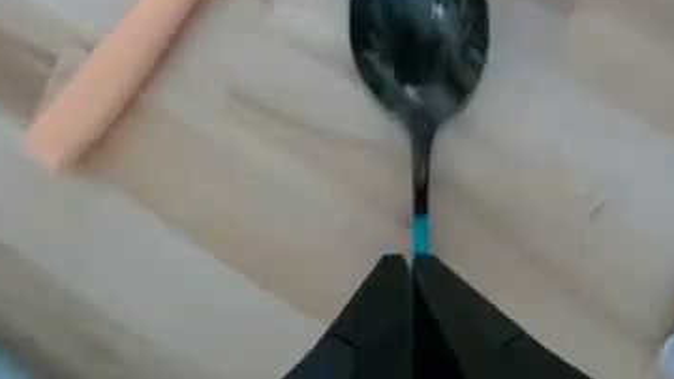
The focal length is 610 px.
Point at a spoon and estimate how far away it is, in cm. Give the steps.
Pixel: (417, 8)
Endpoints: (361, 77), (479, 77)
Apparent size = 479 - 361 = 118 px
Actual size: about 3.7 cm
Depth = focal length * actual size / apparent size = 610 * 3.7 / 118 = 19.1 cm
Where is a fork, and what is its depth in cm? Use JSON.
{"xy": [153, 12], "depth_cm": 21.7}
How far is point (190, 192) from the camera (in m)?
0.226
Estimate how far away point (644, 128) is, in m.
0.191
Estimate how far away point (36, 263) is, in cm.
24.2
